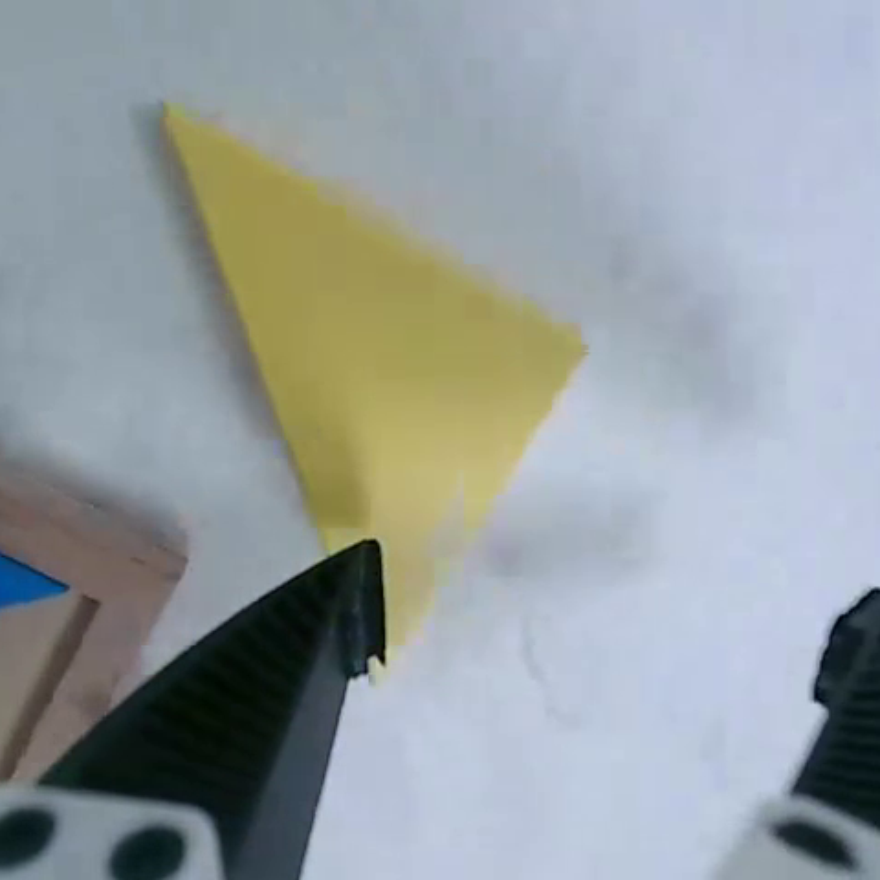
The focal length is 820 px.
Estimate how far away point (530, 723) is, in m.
0.155
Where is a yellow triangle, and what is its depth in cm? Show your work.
Location: (371, 367)
Endpoints: (266, 390), (516, 295)
Span in pixels = √((516 − 266)² + (390 − 295)²) = 267 px
Actual span ≈ 4.2 cm
Distance = focal length × actual span / span in pixels = 820 × 4.2 / 267 = 12.9 cm
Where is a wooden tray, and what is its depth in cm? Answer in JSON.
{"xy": [4, 497], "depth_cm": 12.9}
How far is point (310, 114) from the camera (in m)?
0.119
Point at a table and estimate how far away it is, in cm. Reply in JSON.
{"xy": [772, 220], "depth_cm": 12.7}
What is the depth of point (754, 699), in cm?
15.5
